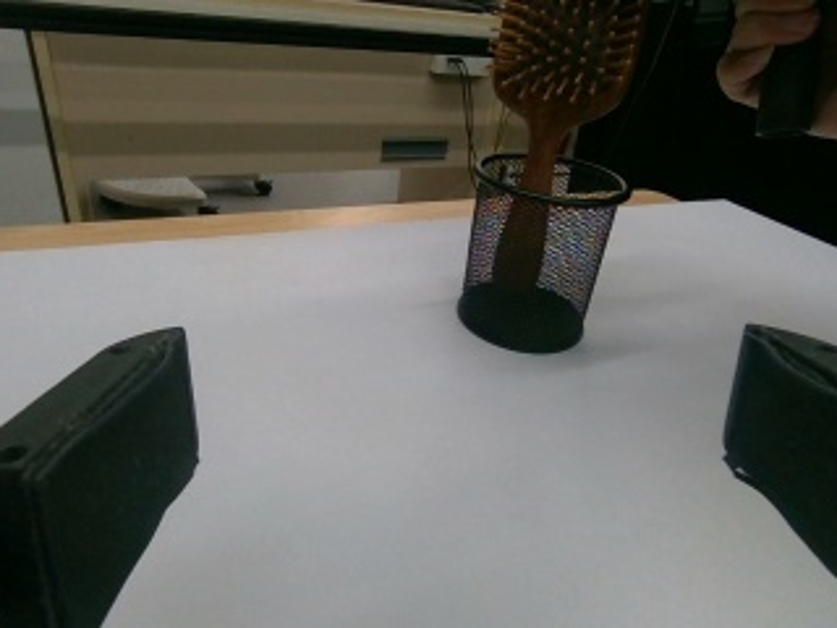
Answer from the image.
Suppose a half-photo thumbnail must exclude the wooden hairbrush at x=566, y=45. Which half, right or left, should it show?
Left.
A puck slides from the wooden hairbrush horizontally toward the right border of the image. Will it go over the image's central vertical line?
No.
